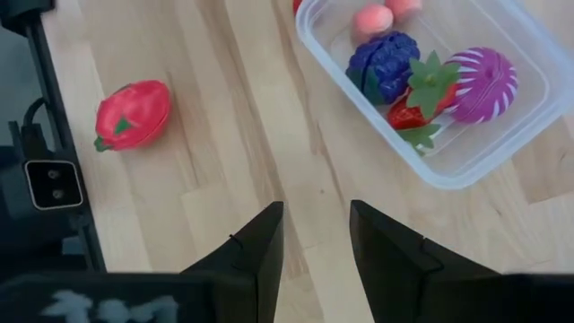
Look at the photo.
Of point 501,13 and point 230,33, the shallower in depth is point 501,13.
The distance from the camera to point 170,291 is 3.4 centimetres.
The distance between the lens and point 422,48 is 24.5 centimetres.
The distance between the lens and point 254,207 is 25.7 centimetres.
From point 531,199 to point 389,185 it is 11.2 centimetres.
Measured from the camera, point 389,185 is 24.4 centimetres away.
